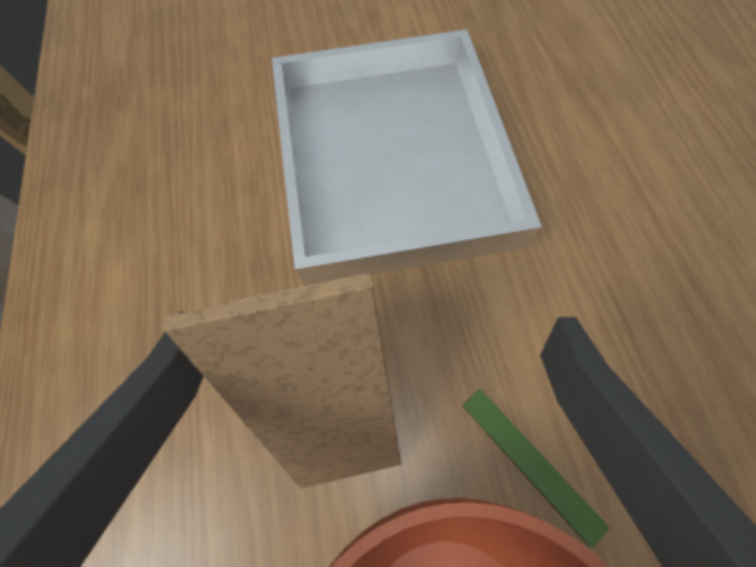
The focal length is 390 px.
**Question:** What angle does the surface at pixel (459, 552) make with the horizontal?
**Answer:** ~1 deg.

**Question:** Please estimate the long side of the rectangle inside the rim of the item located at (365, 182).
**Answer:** ~140 millimeters.

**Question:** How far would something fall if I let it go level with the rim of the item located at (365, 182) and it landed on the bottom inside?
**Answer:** ~20 millimeters.

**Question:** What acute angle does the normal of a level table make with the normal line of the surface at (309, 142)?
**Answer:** ~0 deg.

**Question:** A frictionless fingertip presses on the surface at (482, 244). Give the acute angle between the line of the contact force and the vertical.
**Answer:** ~89 deg.

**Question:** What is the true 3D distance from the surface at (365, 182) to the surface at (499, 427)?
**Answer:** ~156 millimeters.

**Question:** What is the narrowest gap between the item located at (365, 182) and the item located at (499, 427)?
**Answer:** ~72 millimeters.

